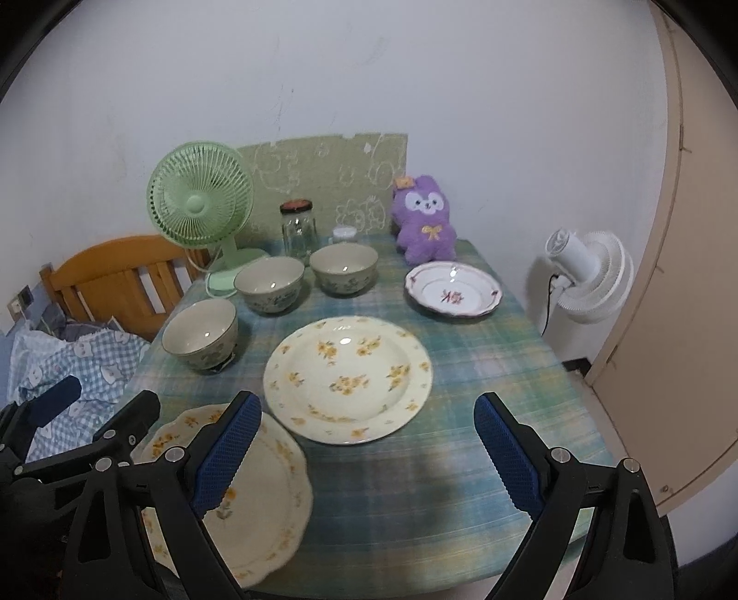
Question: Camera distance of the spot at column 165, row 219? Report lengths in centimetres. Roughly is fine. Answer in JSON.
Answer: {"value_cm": 41}

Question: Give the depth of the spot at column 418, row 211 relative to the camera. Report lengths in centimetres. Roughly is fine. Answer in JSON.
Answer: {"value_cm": 59}

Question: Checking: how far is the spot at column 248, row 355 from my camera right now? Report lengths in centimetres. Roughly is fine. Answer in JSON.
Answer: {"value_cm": 41}

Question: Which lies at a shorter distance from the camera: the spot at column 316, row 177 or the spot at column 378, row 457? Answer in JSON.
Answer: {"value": "spot at column 378, row 457"}

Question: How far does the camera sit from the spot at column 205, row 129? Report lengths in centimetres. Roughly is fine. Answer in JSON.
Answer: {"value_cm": 50}

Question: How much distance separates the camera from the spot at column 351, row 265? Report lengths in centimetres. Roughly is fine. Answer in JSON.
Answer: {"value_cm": 54}

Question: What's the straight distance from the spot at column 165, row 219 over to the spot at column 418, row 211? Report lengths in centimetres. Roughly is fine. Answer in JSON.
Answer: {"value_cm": 52}

